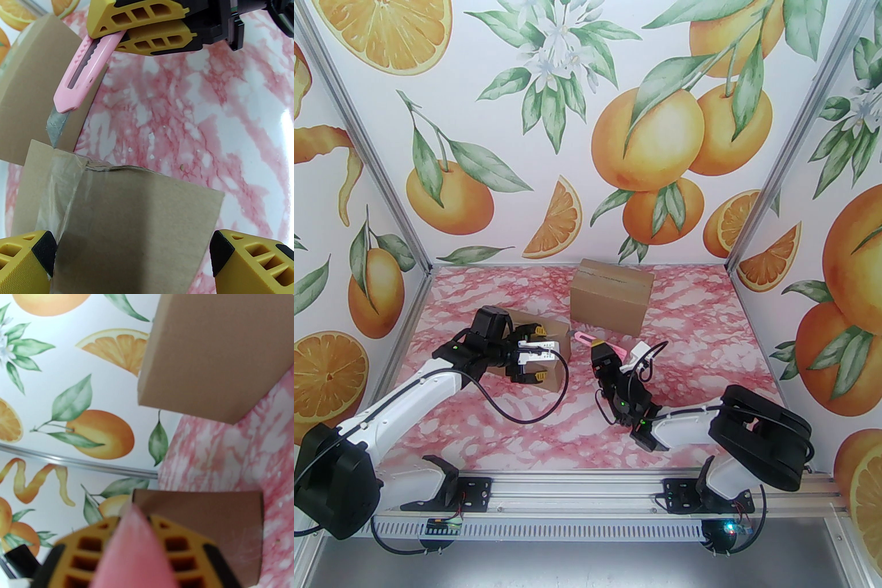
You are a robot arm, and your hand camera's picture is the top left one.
### depth of the knife at (82, 78)
10.9cm

### Let me know the depth of the spot at (186, 174).
24.4cm

### Give me the range from the camera to the spot at (51, 242).
8.3cm

### Find the depth of the spot at (99, 179).
9.4cm

### Between the knife at (82, 78) and the spot at (247, 51), how far is it?
27.4cm

